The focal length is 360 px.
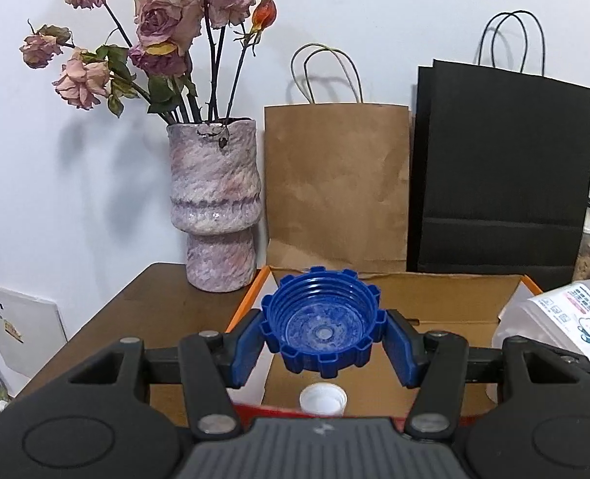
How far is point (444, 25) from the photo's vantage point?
0.445 m

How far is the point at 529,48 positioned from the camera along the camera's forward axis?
1.409 ft

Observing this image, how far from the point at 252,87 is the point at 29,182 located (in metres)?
0.556

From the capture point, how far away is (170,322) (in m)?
0.444

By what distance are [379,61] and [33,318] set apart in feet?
3.288

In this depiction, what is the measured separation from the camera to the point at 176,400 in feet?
1.020

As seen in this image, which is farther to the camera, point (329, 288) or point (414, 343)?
point (329, 288)

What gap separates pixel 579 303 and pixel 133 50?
444mm

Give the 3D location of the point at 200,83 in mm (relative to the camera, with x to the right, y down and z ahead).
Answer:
(-156, -248, 532)

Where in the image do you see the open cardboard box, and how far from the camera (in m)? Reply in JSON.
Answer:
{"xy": [453, 288], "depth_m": 0.413}

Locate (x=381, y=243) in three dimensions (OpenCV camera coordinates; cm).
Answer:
(12.0, 0.6, 49.7)

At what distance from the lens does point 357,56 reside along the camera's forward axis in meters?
0.486

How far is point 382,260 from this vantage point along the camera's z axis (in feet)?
1.646

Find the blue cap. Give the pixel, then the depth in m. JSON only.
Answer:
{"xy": [321, 325], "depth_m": 0.152}

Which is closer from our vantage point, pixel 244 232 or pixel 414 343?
pixel 414 343

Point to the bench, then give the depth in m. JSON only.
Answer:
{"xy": [131, 308], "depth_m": 0.471}

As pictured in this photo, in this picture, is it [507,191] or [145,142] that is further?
[145,142]

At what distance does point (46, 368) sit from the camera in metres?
0.333

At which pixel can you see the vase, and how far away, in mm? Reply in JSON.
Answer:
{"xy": [216, 204], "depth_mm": 464}

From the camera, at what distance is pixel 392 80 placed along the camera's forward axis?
49.0cm

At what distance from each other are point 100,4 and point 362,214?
477 mm

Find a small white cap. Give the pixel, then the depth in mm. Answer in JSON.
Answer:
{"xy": [323, 398], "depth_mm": 298}
